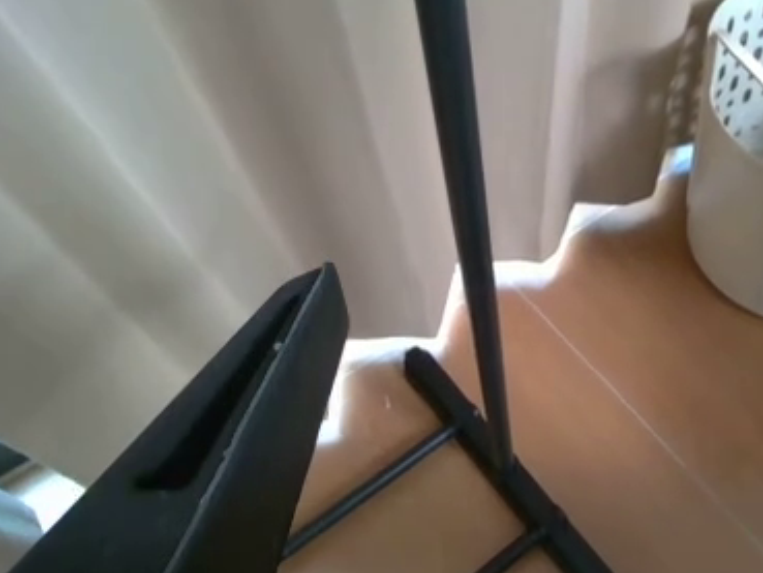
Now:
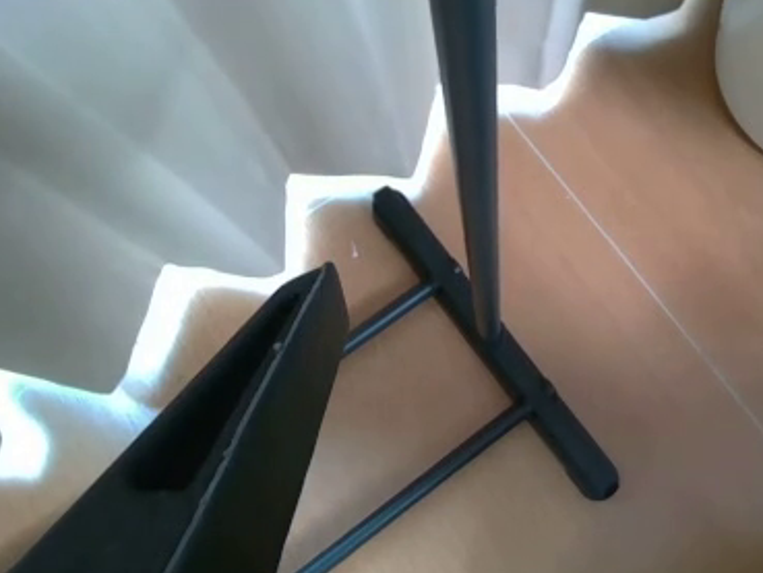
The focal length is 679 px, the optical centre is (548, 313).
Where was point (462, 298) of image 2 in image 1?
[479, 436]
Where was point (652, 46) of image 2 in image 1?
[635, 228]
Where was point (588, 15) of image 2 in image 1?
[577, 205]
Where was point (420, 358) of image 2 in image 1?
[443, 493]
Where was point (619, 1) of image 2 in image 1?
[602, 192]
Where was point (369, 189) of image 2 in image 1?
[400, 349]
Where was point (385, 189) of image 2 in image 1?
[414, 348]
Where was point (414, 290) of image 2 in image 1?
[438, 432]
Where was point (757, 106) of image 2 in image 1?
[723, 266]
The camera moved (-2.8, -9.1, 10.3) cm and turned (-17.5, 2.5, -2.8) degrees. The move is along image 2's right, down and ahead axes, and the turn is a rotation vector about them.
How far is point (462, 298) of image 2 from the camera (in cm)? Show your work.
Match in image 1: (479, 436)
Lens distortion: small
With the camera's turn undone = (479, 436) rotated by (17.5, -2.5, 2.8) degrees = (448, 223)
Disparity in y = 223 - 298 = -75 px
Pixels from centre = 223 - 313 = -90 px
Depth = (focal length × move down - pixels from centre × move ahead) / disparity = (679 × (-9.1) - (-90) × 10.3) / (-75) = (-6178.9 - (-927)) / (-75) = -5251.9 / (-75) = 70.0 cm
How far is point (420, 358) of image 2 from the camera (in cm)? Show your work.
Match in image 1: (443, 493)
Lens distortion: small
With the camera's turn undone = (443, 493) rotated by (17.5, -2.5, 2.8) degrees = (413, 276)
Disparity in y = 276 - 358 = -82 px
Pixels from centre = 276 - 313 = -37 px
Depth = (focal length × move down - pixels from centre × move ahead) / disparity = (679 × (-9.1) - (-37) × 10.3) / (-82) = (-6178.9 - (-381.1)) / (-82) = -5797.8 / (-82) = 70.7 cm
